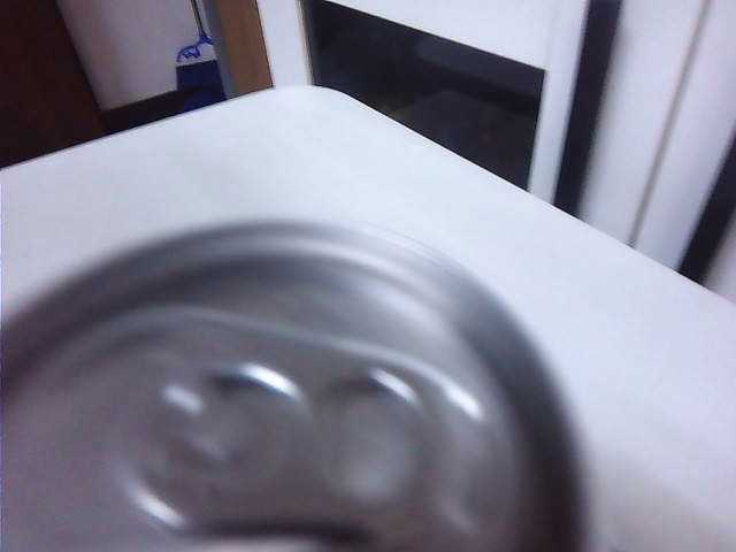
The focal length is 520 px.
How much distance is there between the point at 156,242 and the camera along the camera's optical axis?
0.259m

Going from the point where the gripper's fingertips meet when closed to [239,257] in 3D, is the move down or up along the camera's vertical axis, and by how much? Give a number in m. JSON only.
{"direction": "up", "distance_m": 0.045}

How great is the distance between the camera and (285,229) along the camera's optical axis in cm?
26.2

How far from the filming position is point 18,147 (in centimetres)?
181.9

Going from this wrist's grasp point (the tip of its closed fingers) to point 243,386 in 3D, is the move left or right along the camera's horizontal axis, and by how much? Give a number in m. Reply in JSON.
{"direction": "left", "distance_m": 0.039}

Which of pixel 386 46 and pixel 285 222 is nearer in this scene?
pixel 285 222

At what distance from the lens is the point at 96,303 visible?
228 millimetres

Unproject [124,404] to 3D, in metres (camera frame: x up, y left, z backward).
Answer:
(-0.047, 0.090, -0.189)

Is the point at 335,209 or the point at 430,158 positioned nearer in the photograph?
the point at 335,209

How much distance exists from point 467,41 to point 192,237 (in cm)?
20.0

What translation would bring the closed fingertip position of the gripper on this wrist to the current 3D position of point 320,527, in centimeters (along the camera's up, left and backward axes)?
(-3.7, 0.7, -5.8)

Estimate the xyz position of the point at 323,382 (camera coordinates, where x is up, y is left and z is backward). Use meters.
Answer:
(-0.039, 0.019, -0.190)

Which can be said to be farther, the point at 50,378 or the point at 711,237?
the point at 711,237

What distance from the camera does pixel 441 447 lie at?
0.169 m

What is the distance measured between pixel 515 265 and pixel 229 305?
0.414 ft

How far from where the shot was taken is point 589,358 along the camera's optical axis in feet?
0.628

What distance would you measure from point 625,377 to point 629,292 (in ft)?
0.151

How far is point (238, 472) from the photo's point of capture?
16.8 centimetres

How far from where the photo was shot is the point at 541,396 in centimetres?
18.1

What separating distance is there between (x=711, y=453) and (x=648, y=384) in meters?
0.028

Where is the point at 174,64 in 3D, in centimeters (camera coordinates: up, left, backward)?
(81.1, 77.6, -203.5)

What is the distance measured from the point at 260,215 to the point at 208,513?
154 mm

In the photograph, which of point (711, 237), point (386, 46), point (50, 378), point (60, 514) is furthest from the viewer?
point (386, 46)

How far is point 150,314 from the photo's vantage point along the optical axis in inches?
8.72

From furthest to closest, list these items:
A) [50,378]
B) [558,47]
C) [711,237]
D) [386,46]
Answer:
1. [386,46]
2. [558,47]
3. [711,237]
4. [50,378]

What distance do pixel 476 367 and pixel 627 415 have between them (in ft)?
0.167

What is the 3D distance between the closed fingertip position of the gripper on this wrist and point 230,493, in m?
0.082
